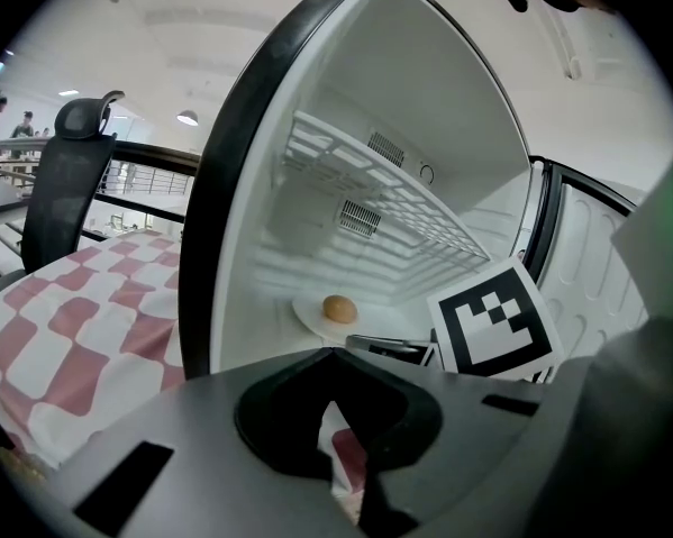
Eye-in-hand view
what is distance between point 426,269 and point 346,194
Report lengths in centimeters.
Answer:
23.6 cm.
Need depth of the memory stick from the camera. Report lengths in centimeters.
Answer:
Not in this picture.
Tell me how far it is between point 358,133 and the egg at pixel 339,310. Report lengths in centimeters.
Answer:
31.1 cm.
